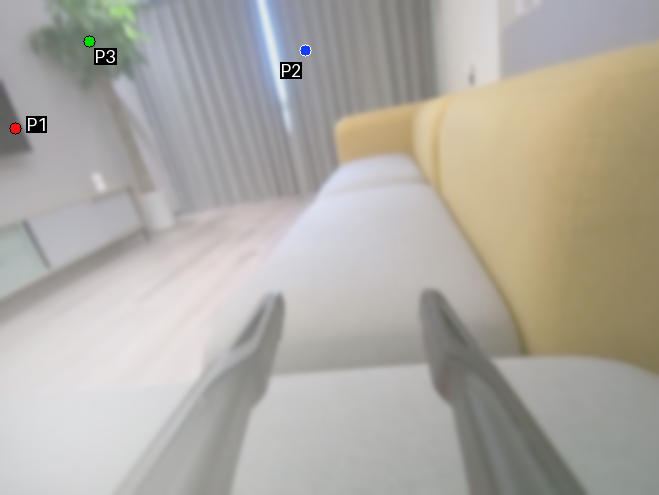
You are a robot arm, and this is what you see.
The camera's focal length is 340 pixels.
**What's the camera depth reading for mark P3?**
275 cm

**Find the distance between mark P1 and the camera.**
231 cm

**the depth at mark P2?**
329 cm

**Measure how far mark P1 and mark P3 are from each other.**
94 cm

